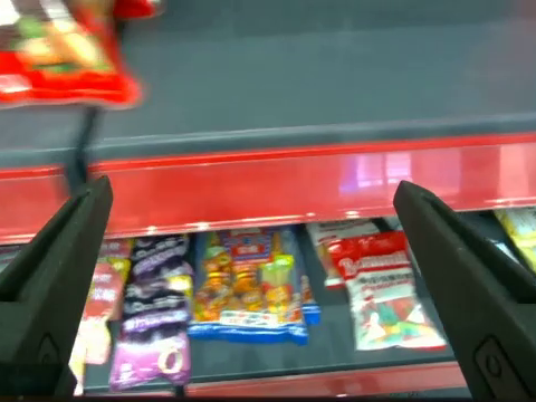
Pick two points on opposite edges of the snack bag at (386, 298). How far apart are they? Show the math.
Actual size ≈ 15.9 cm
Edges: (368, 236), (400, 346)
Size in the image = sqrt((400 - 368)^2 + (346 - 236)^2) = 115 px
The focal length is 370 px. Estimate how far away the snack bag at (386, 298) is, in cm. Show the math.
Depth = focal length * actual size / size in the image = 370 * 15.9 / 115 = 51.2 cm
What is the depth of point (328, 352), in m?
0.479
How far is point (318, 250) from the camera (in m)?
0.575
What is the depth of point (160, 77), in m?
0.227
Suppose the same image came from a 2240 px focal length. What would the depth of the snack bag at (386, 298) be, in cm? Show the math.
Depth = focal length * actual size / size in the image = 2240 * 15.9 / 115 = 309.7 cm
